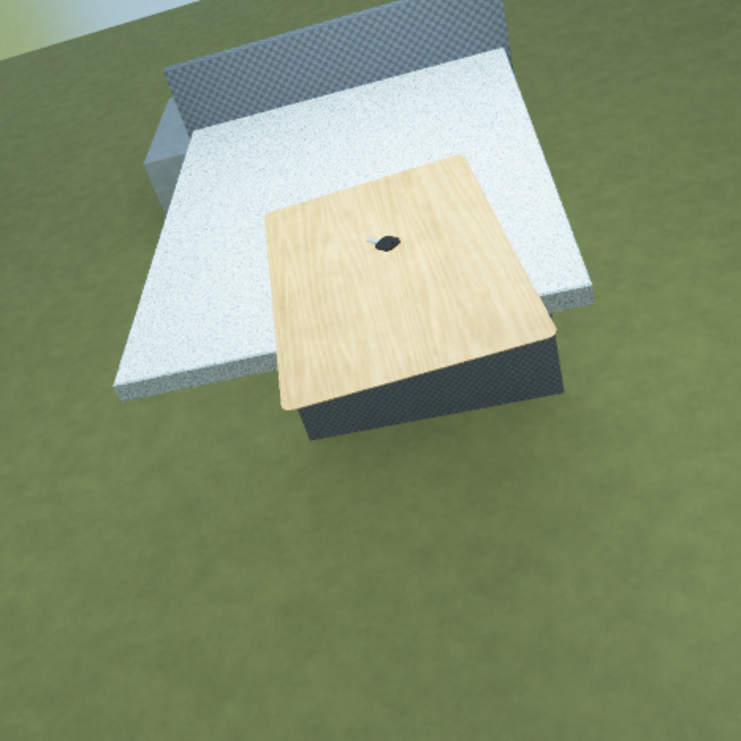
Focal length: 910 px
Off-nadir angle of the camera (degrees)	52
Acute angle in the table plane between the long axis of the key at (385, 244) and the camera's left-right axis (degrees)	40
